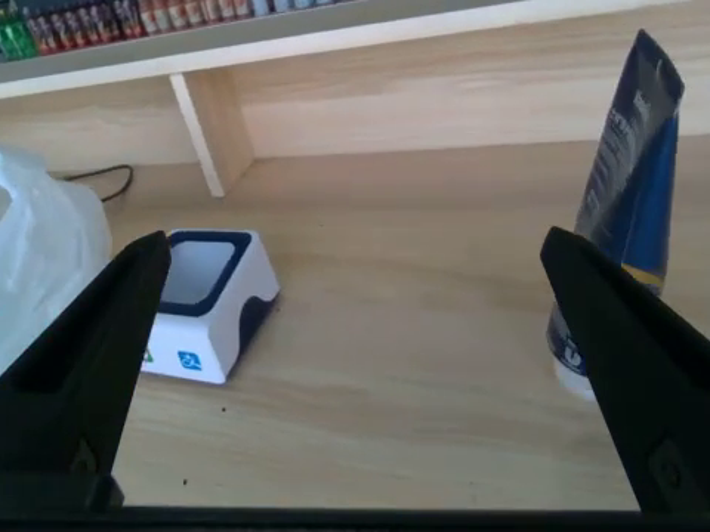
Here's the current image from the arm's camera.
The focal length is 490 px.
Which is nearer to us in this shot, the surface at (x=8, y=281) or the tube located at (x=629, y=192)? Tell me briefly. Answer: It's the tube located at (x=629, y=192).
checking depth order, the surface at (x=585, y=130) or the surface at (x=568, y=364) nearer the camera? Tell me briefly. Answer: The surface at (x=568, y=364) is closer to the camera.
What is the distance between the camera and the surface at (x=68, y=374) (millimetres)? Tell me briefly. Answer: It's about 75 millimetres away.
